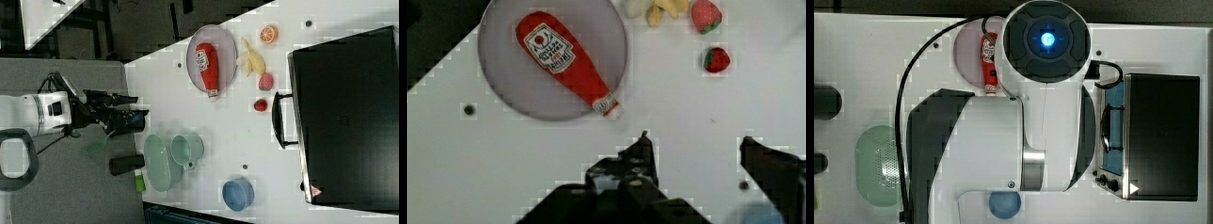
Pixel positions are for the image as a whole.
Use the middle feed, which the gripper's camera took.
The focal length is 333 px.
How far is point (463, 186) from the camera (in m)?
0.549
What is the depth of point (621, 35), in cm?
53.6
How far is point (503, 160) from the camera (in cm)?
55.2
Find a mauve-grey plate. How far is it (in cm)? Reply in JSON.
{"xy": [508, 24], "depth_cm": 50.5}
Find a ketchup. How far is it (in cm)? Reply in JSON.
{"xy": [566, 62], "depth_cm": 49.5}
